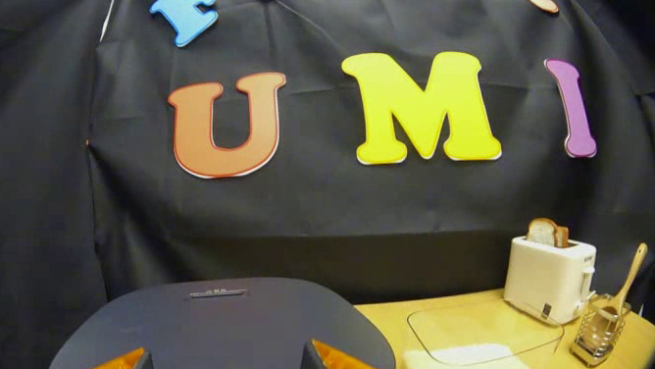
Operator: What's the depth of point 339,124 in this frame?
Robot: 67.5 centimetres
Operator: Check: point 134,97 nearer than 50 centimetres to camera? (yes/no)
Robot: no
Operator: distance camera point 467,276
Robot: 65.7 centimetres
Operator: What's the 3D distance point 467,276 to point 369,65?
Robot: 57.6 centimetres
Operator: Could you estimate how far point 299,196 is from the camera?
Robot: 66.4 centimetres
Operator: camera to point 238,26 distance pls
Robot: 73.9 centimetres
